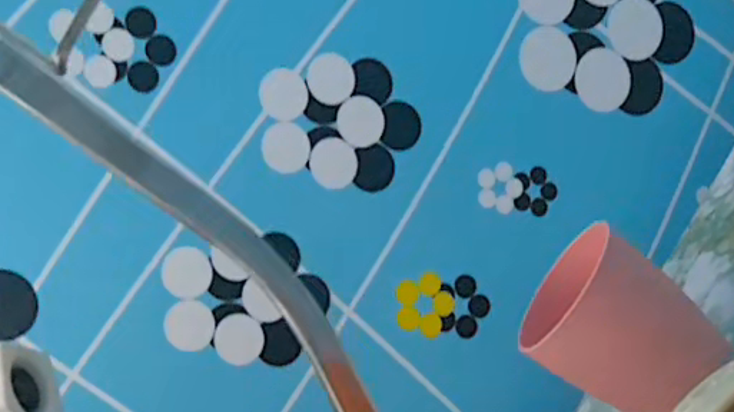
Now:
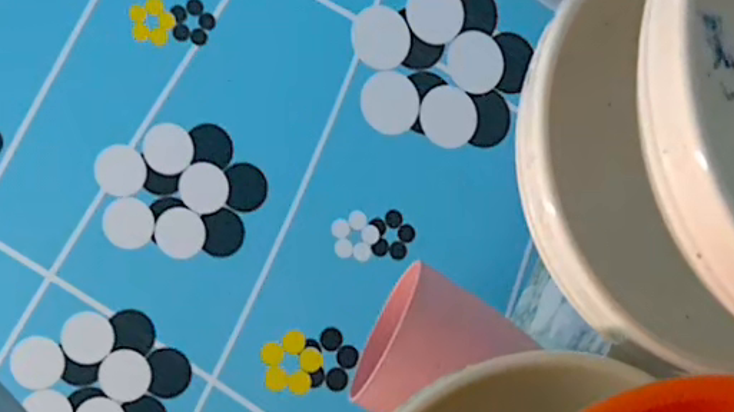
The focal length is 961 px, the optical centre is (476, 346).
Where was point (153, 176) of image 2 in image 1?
[314, 104]
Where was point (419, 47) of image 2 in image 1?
[582, 7]
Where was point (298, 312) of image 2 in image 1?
[436, 255]
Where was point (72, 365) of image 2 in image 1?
[218, 279]
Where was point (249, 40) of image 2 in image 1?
out of view
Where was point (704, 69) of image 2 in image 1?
out of view
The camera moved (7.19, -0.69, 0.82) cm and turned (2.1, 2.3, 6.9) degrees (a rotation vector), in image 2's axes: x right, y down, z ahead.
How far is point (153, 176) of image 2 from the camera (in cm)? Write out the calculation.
Match in image 1: (314, 104)
Lens distortion: small, but non-square pixels can throw off triangulation
Depth ≈ 71.6 cm
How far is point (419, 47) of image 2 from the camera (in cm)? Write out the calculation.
Match in image 1: (582, 7)
Lens distortion: small, but non-square pixels can throw off triangulation
Depth ≈ 76.9 cm
